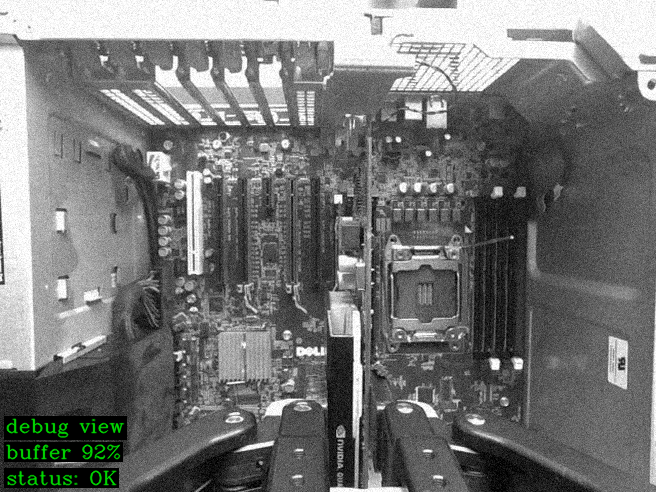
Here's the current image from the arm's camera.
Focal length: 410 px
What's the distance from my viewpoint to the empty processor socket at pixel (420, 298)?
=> 13.9 inches
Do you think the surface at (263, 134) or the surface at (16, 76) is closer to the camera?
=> the surface at (16, 76)
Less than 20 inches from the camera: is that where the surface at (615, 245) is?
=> yes
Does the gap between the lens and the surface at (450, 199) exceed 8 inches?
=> yes
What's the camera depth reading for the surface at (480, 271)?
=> 14.0 inches
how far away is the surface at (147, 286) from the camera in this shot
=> 12.2 inches
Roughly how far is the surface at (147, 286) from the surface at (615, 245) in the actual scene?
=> 12.9 inches
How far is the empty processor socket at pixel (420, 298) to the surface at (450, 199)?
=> 3.6 inches
